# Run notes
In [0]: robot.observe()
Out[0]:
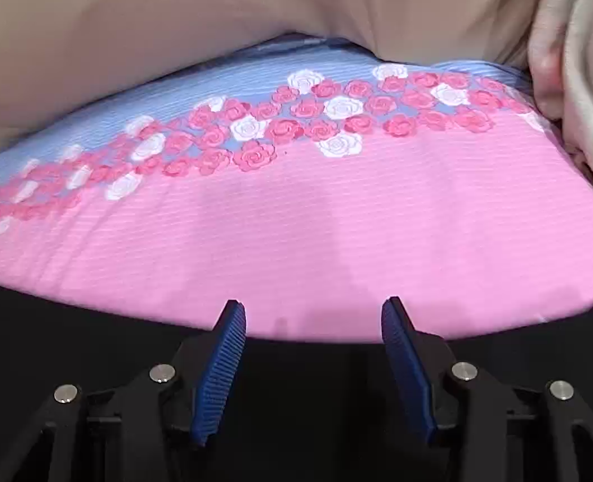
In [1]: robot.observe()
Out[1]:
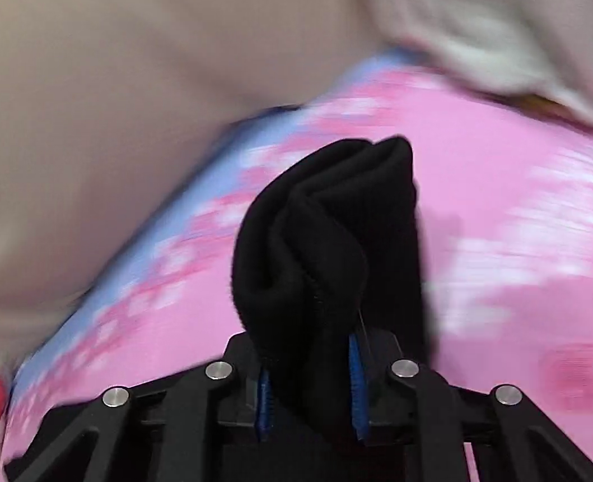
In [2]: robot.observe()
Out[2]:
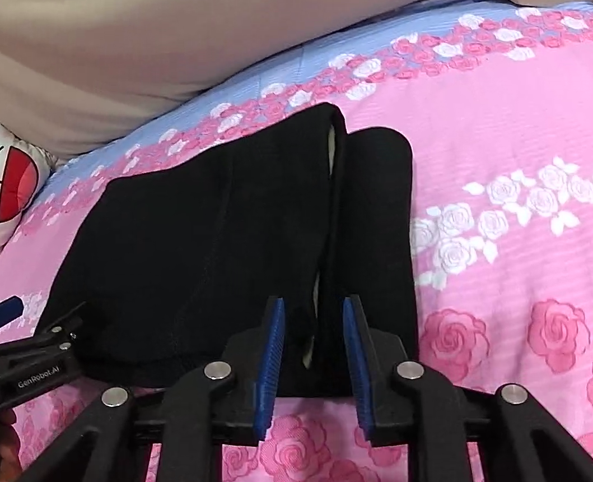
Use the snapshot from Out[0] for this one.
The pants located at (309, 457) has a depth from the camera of 5.7 inches.
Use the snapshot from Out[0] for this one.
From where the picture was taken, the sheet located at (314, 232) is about 9.3 inches away.
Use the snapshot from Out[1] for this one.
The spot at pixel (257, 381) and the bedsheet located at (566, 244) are 8.1 inches apart.
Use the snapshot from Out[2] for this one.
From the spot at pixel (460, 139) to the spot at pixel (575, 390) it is 7.7 inches.
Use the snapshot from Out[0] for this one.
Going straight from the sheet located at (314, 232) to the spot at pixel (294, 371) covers 3.8 inches.
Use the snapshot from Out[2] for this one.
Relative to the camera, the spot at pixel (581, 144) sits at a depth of 7.1 inches.
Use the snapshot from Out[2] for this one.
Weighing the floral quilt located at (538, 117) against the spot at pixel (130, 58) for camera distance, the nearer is the floral quilt located at (538, 117).
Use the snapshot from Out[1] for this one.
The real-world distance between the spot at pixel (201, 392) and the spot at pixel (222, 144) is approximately 17.3 inches.
